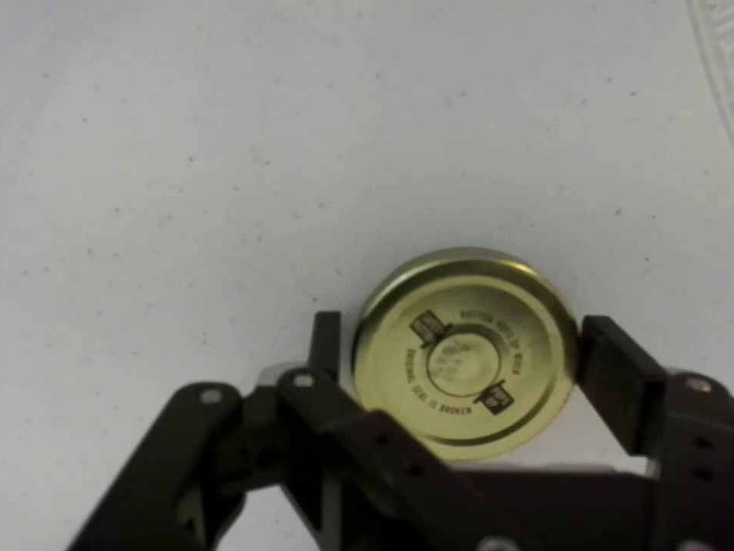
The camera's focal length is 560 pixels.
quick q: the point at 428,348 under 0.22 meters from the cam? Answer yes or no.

yes

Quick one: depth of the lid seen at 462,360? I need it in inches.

Maybe 6.3 inches.

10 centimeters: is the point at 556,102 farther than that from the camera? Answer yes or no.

yes

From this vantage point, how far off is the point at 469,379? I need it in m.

Maybe 0.162 meters.

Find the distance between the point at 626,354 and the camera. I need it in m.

Around 0.138 meters.

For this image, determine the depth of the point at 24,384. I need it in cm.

I'd estimate 16.6 centimeters.

